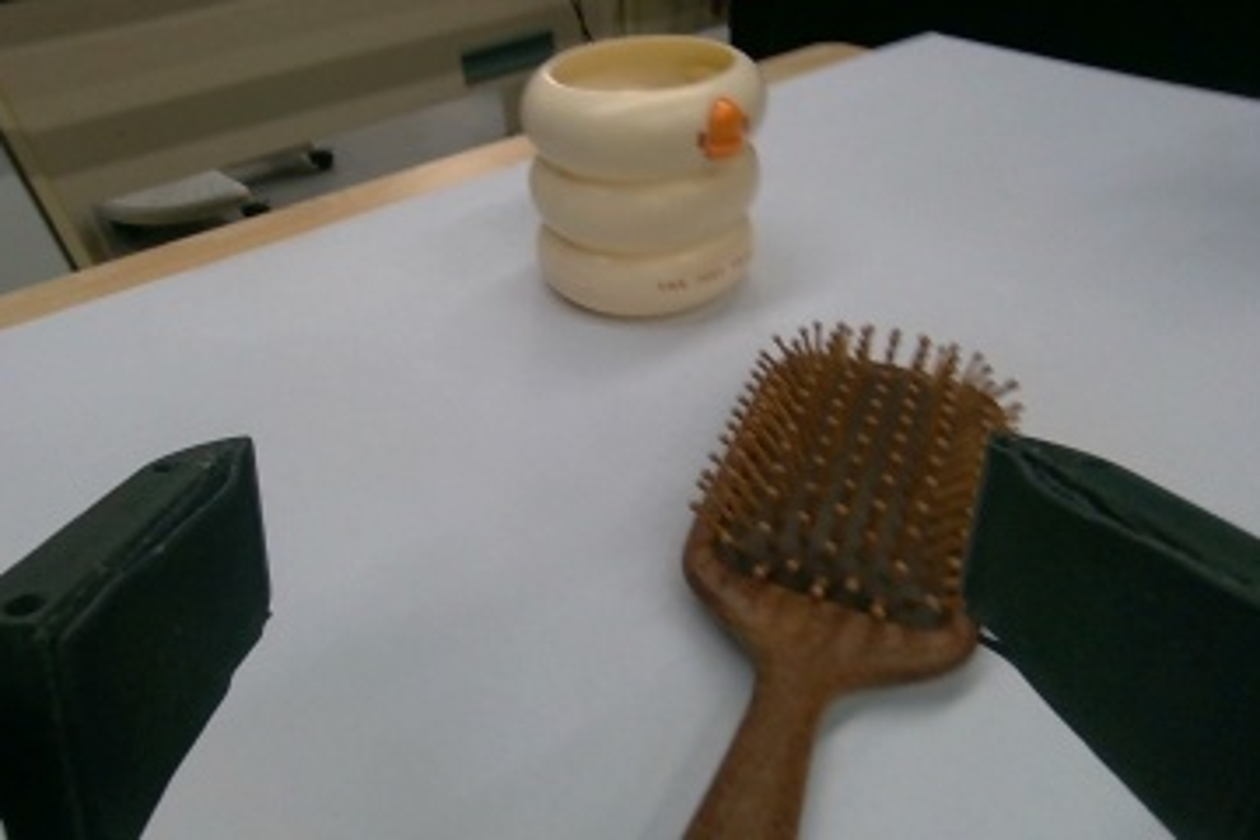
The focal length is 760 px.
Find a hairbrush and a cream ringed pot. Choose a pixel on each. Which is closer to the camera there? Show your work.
Hairbrush: at (824, 561), depth: about 20.8 cm
Cream ringed pot: at (642, 106), depth: about 28.5 cm
Depths: 20.8 < 28.5
Closer to the camera: hairbrush
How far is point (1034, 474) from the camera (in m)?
0.080
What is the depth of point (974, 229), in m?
0.379
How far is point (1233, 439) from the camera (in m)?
0.257
